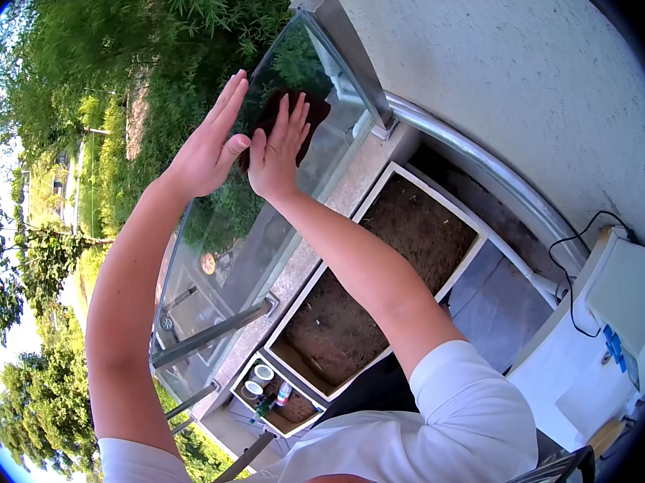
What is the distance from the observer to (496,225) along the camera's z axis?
1032 millimetres

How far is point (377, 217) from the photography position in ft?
3.206

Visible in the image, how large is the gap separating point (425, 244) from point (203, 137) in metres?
0.863

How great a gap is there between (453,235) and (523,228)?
56.7cm

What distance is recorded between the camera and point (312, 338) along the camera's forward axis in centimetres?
116.9

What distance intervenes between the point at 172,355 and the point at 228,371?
85.8cm

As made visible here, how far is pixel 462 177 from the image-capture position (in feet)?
3.521

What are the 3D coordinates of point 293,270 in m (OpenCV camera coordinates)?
(-0.114, 0.113, 0.969)

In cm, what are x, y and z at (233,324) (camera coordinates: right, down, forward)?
(-32.0, 30.5, 82.3)

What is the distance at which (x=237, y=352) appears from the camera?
116.8cm

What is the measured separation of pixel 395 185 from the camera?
0.928m

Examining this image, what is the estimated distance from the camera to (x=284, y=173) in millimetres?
371

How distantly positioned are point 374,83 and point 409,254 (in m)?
0.642

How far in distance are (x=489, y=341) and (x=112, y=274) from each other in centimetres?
151.9

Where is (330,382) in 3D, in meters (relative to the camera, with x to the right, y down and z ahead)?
(0.051, 0.723, 1.121)

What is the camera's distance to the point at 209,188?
28.1cm

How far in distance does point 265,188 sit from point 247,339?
0.989 metres

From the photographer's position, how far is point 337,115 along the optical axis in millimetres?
1362
